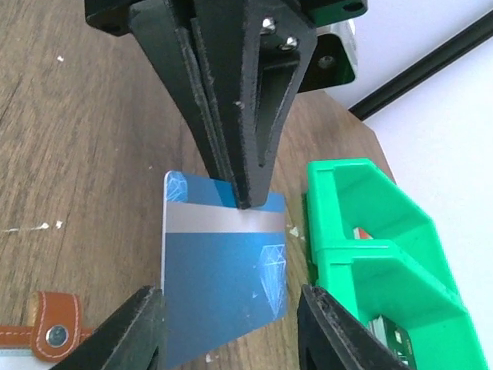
Distance from the jaw tips to the blue card at (x=222, y=251) along the approach axis? Close to 0.034 meters.
Check whether the end effector's approach axis comes within 0.02 meters of the blue card at (x=222, y=251). Answer yes or no. yes
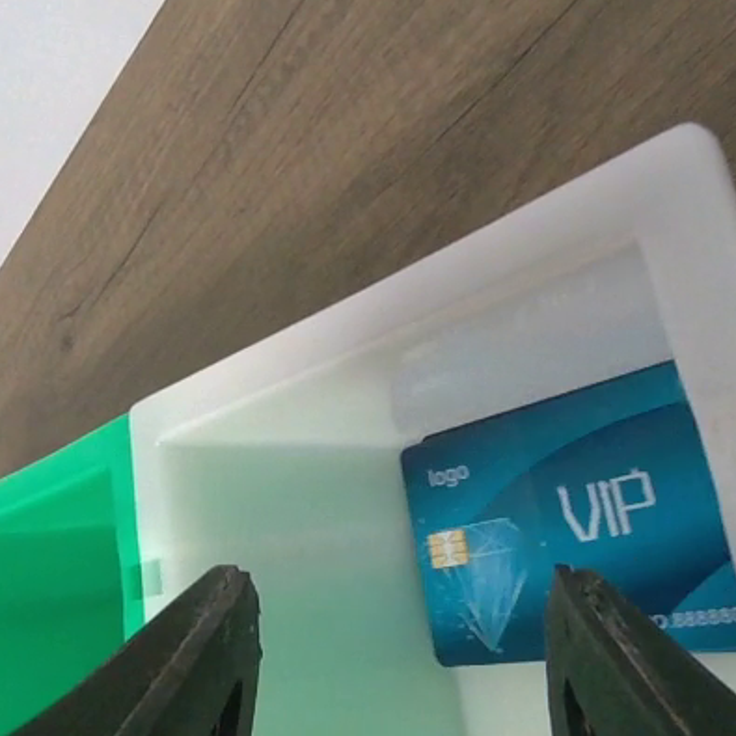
Distance from the jaw tips to the blue card at (x=587, y=477) along the approach axis? Close to 0.058 meters.
Check whether the end effector's approach axis comes within 0.02 meters of the blue card at (x=587, y=477). Answer yes or no. no
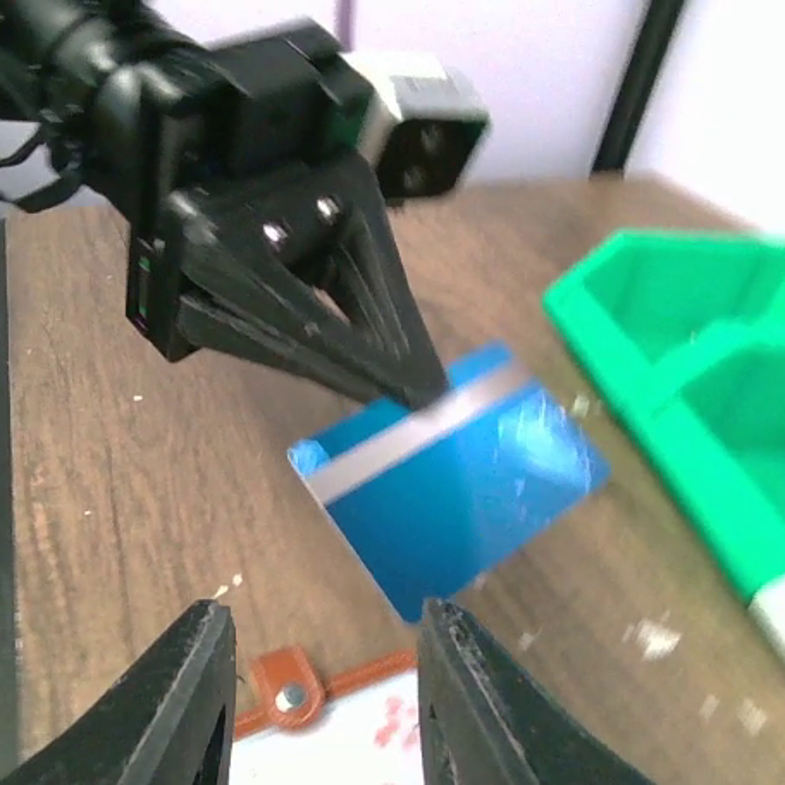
Distance from the jaw tips to the blue card at (x=434, y=493) along the approach axis? Close to 0.080 meters.
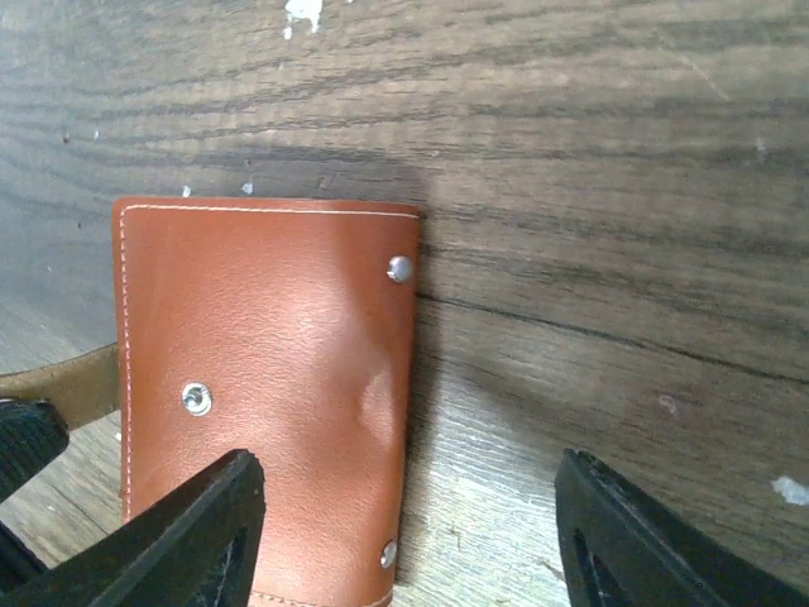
Distance from the jaw tips to the reddish-brown leather card holder at (x=266, y=310) along the approach axis? Close to 0.034 meters.
